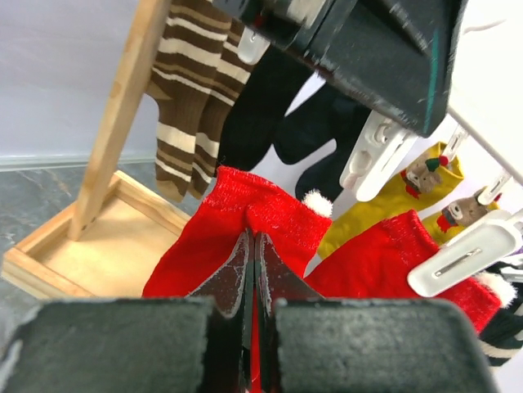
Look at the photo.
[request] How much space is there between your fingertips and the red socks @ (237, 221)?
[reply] 1.3 centimeters
